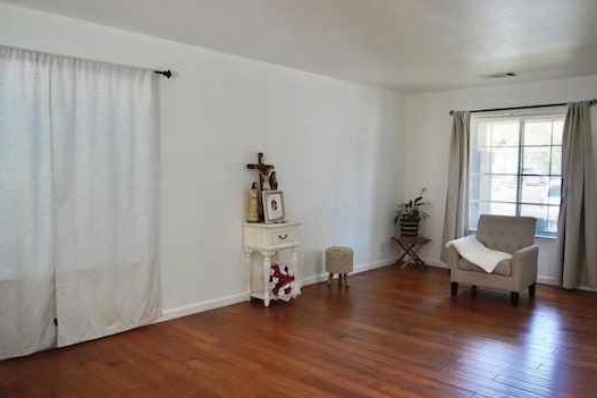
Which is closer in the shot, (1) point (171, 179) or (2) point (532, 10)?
(2) point (532, 10)

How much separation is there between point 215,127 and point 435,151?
360 cm

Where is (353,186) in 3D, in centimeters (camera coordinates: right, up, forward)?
(72, 16, 621)

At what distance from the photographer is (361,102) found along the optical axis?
6230 mm

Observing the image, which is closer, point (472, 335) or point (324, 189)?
point (472, 335)

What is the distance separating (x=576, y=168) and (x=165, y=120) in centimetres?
457

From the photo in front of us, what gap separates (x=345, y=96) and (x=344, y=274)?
2.20 metres

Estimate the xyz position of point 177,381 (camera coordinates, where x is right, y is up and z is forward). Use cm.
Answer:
(-76, -116, 302)

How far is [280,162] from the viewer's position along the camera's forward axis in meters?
5.18

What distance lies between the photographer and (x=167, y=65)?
4151mm

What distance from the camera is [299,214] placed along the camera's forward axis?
5.44 meters

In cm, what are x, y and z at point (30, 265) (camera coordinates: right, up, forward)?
(-190, -47, 339)

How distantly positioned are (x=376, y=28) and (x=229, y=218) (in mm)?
2215

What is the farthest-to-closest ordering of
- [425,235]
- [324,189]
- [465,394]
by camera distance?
[425,235] > [324,189] > [465,394]

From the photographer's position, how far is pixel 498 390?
2935mm

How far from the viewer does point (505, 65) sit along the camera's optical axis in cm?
496

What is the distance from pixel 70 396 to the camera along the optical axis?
2804 millimetres

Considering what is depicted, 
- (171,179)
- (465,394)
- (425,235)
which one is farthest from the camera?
(425,235)

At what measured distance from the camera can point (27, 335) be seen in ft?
11.2

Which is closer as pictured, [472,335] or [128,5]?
[128,5]

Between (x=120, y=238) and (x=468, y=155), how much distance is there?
4610 mm

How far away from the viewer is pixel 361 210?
20.9 feet

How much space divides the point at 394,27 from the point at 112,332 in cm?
326
